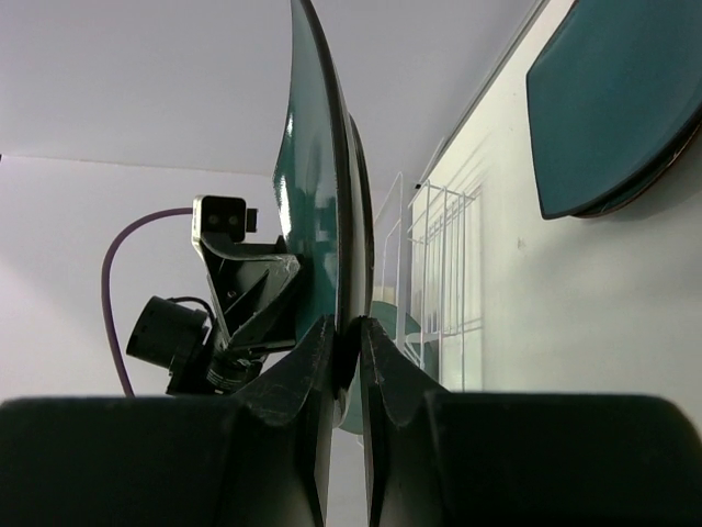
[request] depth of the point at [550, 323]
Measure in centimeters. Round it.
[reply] 41 cm.
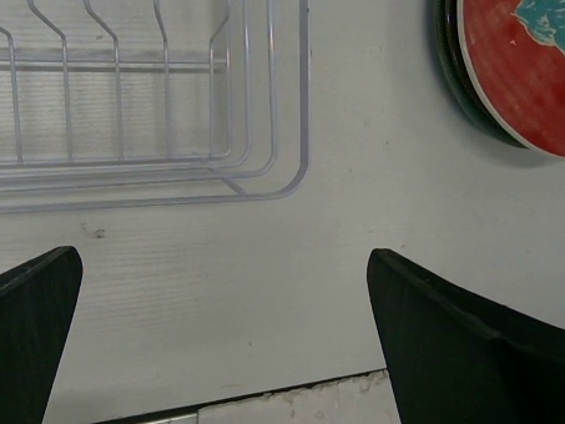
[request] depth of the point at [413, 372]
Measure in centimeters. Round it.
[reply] 12 cm.
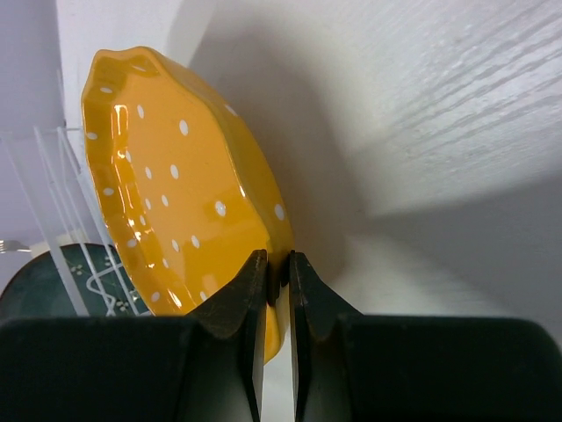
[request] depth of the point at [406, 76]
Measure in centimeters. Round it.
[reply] 11 cm.
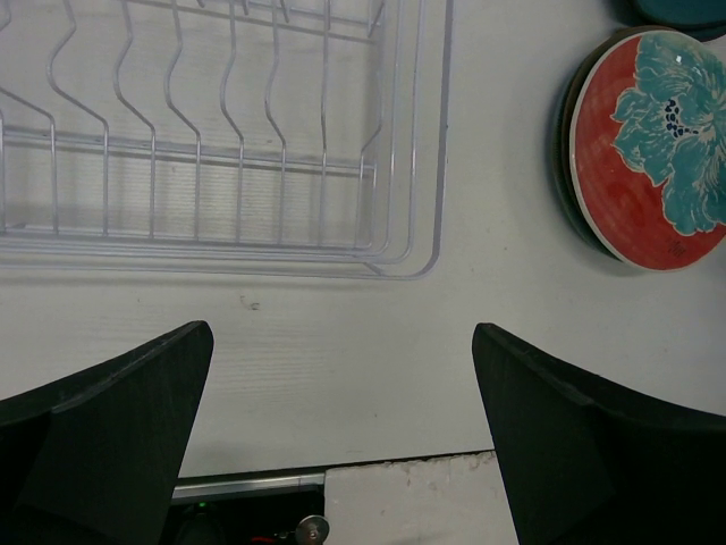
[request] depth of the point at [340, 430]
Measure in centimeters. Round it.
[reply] 38 cm.
